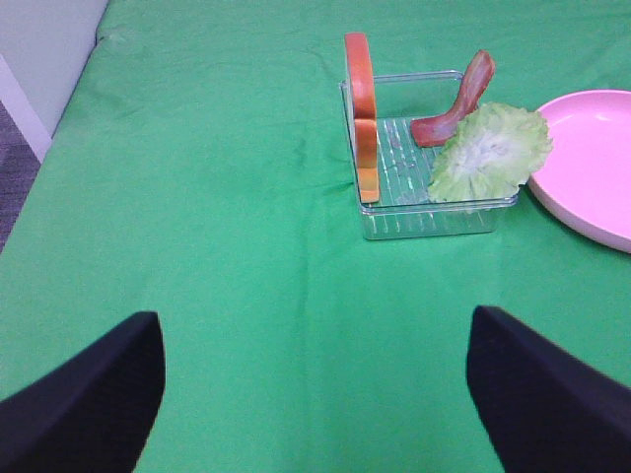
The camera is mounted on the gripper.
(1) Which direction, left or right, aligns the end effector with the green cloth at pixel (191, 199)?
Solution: Left.
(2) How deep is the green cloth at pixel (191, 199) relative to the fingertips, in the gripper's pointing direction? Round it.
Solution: Approximately 0.36 metres.
